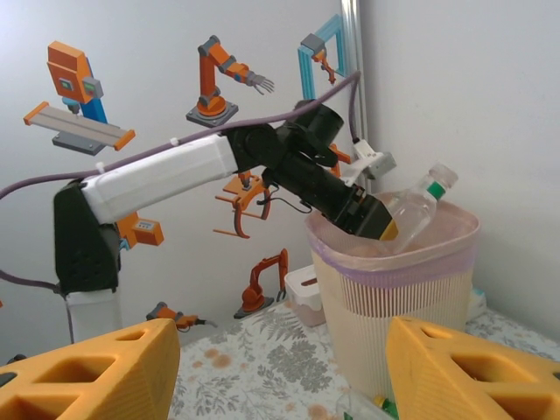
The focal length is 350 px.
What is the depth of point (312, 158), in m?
0.494
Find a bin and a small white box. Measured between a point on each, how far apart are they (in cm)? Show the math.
Bin: pixel (424, 283), depth ~ 48.3 cm
Small white box: pixel (302, 286), depth ~ 81.6 cm
Gap across the image ~ 17.1 cm
Depth gap = 81.6 - 48.3 = 33.3 cm
Distance = sqrt(gap across the image**2 + depth gap**2) = sqrt(17.1**2 + 33.3**2) = 37.4 cm
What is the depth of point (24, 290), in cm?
68.9
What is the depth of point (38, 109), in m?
0.635
